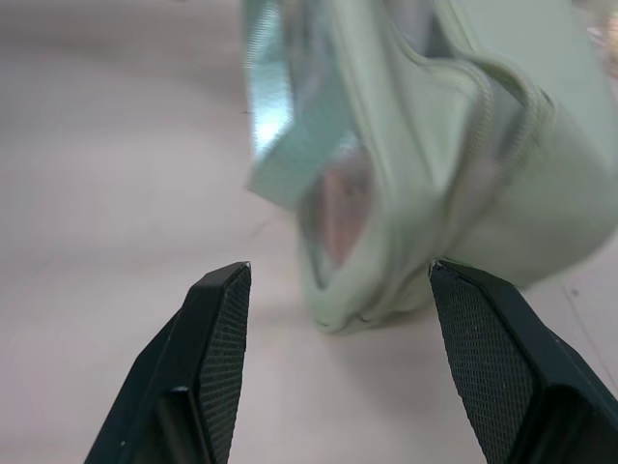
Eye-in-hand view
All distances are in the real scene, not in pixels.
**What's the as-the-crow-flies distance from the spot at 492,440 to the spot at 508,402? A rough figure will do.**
Roughly 1 cm in a straight line.

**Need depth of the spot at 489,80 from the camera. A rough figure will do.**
It's roughly 9 cm from the lens.

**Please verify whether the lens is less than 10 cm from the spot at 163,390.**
yes

